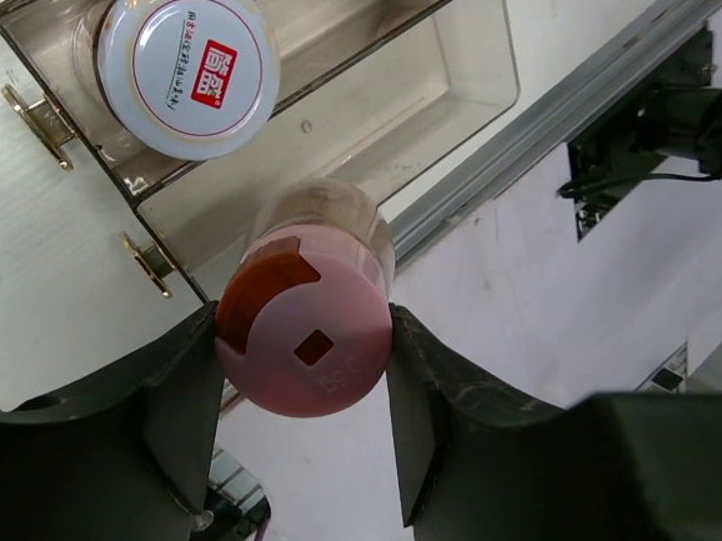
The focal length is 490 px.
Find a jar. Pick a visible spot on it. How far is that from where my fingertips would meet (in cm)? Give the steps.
Where the fingertips would meet: pixel (306, 315), depth ≈ 14.9 cm
Jar: pixel (179, 55), depth ≈ 16.0 cm
Forward = object depth - fingertip depth = 16.0 - 14.9 = 1.1 cm
Right of the fingertips ≈ -4.2 cm
Down from the fingertips ≈ -8.4 cm
Total distance = sqrt(forward^2 + right^2 + down^2) = sqrt(1.1^2 + (-4.2)^2 + (-8.4)^2) = 9.5 cm
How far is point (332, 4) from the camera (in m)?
0.281
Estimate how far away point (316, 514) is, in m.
0.444
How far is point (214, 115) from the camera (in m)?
0.173
